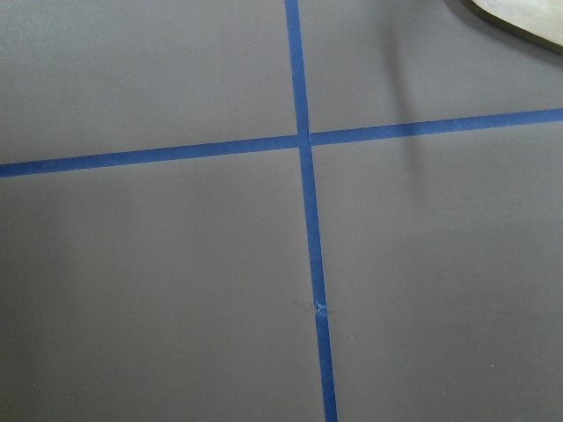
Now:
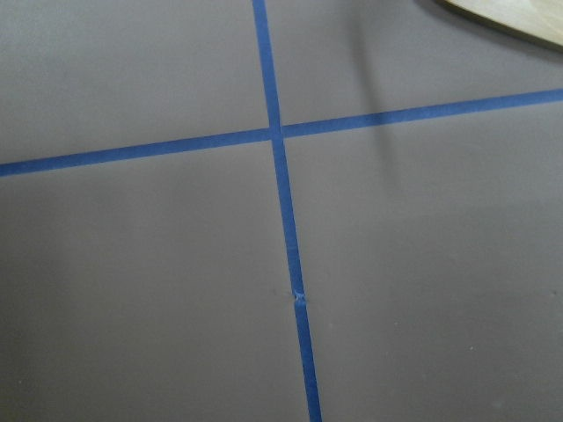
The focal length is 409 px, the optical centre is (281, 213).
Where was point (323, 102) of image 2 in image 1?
[353, 110]
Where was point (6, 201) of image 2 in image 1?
[26, 200]
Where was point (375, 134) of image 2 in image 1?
[404, 144]
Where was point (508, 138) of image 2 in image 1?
[540, 154]
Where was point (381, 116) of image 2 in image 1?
[411, 127]
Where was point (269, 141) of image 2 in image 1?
[297, 149]
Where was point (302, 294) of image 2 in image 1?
[324, 305]
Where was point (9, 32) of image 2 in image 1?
[34, 27]
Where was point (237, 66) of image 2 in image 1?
[267, 70]
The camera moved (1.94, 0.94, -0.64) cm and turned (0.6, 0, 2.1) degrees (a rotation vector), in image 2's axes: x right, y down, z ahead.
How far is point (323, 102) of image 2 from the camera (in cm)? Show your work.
Same point in image 1: (353, 110)
Lens distortion: small
Without the rotation = (353, 110) rotated by (-0.6, 0, -2.1) degrees = (349, 112)
Disparity in x = 349 - 323 = 26 px
Pixels from centre = 349 - 281 = 68 px
Depth = (focal length * move right - pixels from centre * move ahead) / disparity = (409 * 1.94 - 68 * (-0.64)) / 26 = (793.46 - (-43.52)) / 26 = 836.98 / 26 = 32.2 cm
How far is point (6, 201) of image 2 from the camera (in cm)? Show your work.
Same point in image 1: (26, 200)
Lens distortion: small
Without the rotation = (26, 200) rotated by (-0.6, 0, -2.1) degrees = (26, 214)
Disparity in x = 26 - 6 = 20 px
Pixels from centre = 26 - 281 = -255 px
Depth = (focal length * move right - pixels from centre * move ahead) / disparity = (409 * 1.94 - (-255) * (-0.64)) / 20 = (793.46 - 163.2) / 20 = 630.26 / 20 = 31.5 cm
